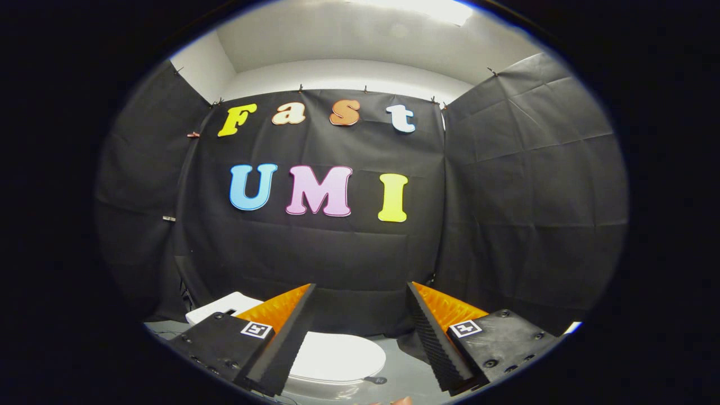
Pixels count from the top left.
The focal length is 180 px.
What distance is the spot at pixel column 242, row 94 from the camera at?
1.015 m
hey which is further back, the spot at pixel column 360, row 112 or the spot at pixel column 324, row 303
The spot at pixel column 360, row 112
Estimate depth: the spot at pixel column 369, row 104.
1.117 m
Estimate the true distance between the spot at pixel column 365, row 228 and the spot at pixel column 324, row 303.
0.608 m
